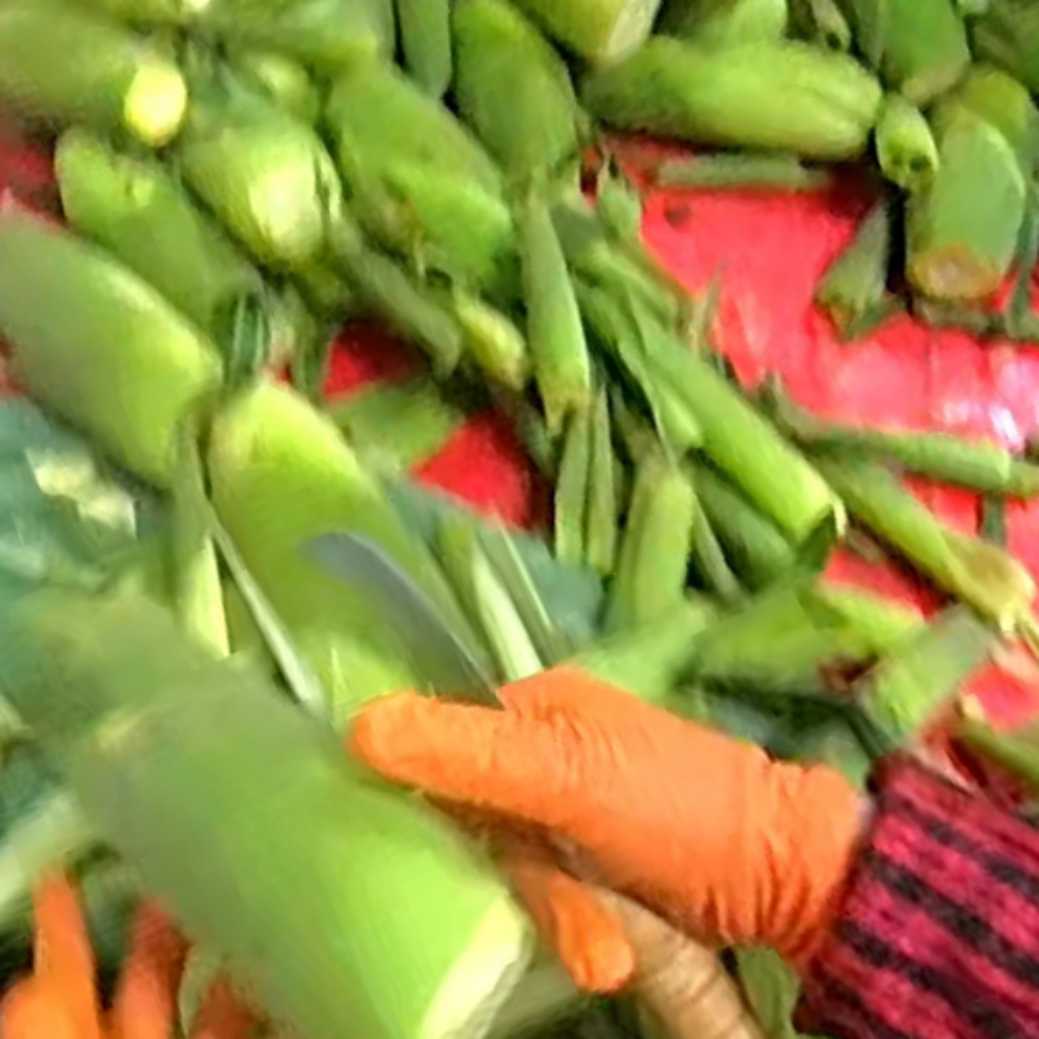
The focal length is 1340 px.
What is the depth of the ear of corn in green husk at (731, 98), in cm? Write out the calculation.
Edges: (588, 74), (879, 110)
Real span ~ 18.3 cm
Apparent span = sqrt((879 - 588)**2 + (110 - 74)**2) = 293 px
Depth = focal length * real span / apparent span = 1340 * 18.3 / 293 = 83.7 cm
